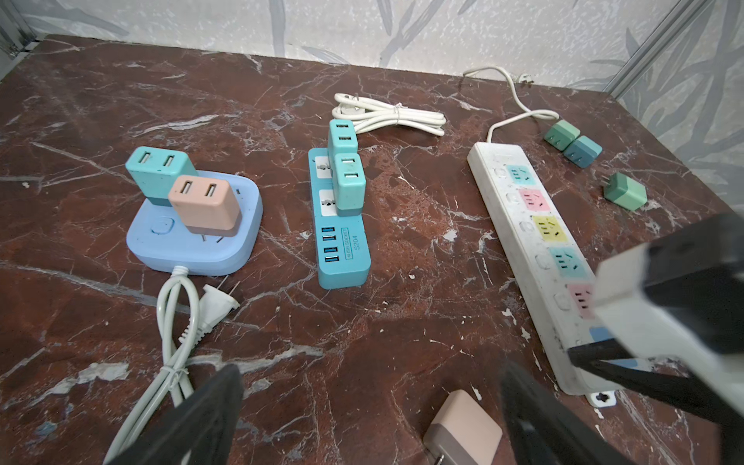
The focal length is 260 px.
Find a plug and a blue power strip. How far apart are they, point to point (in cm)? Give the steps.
Plug: pixel (156, 167), depth ≈ 21.1 cm
Blue power strip: pixel (345, 262), depth ≈ 24.4 cm
Gap in the image plane ≈ 16.8 cm
Depth gap = 24.4 − 21.1 = 3.3 cm
Total distance = √(gap in the image plane² + depth gap²) = √(16.8² + 3.3²) = 17.1 cm
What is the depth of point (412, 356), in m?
0.240
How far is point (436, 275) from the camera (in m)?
0.289
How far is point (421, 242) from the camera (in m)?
0.309
